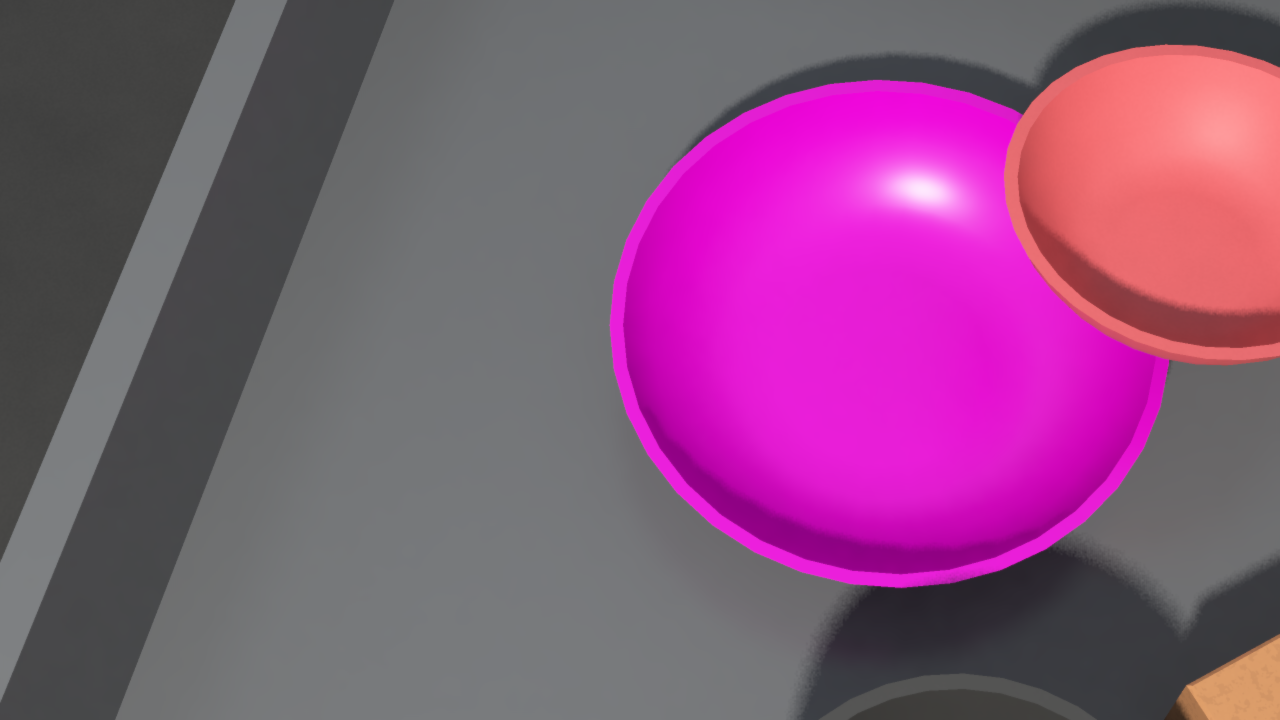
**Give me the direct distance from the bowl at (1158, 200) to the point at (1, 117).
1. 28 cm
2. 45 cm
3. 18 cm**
1

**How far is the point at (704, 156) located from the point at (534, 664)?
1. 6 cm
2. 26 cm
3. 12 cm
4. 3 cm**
3

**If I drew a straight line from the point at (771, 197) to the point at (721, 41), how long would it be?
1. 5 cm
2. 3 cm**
1

